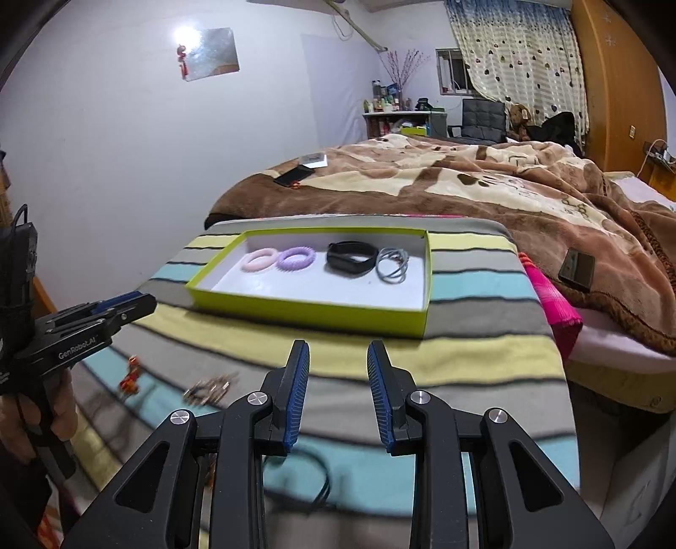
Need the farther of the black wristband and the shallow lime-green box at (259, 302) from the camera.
black wristband

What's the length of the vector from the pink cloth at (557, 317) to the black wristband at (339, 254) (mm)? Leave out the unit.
351

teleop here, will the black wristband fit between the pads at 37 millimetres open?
no

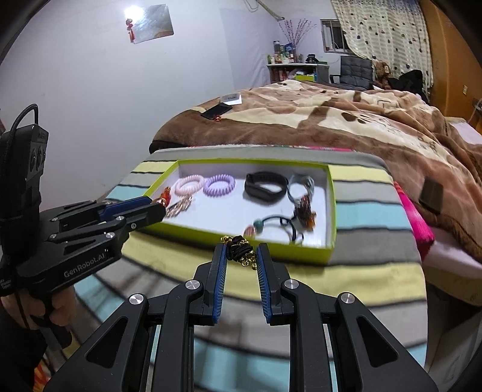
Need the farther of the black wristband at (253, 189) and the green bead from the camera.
black wristband

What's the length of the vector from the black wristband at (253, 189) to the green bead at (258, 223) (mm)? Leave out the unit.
62

